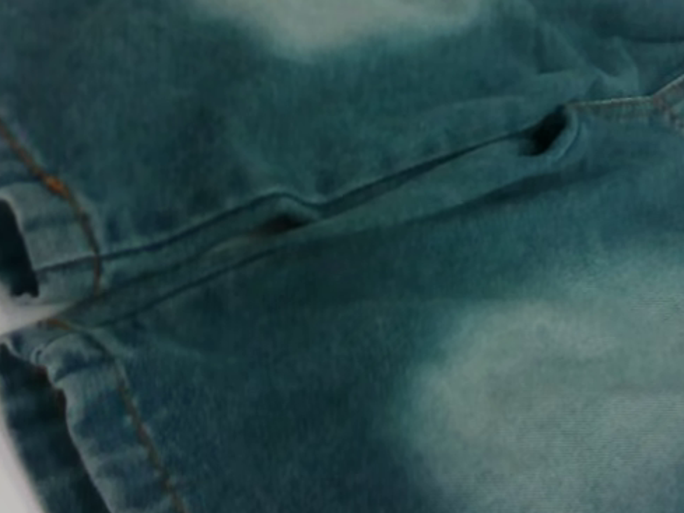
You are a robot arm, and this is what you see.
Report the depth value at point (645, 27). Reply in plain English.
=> Around 407 millimetres.
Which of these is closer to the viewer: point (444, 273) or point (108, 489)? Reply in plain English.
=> Point (108, 489), I think.
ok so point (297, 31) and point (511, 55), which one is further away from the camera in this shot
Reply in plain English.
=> That would be point (511, 55).
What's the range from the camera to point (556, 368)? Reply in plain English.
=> The depth is 286 millimetres.
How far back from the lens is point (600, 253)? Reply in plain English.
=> Looks like 322 millimetres.
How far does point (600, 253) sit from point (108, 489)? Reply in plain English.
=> approx 203 millimetres
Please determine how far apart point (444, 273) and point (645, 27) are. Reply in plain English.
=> Roughly 199 millimetres.
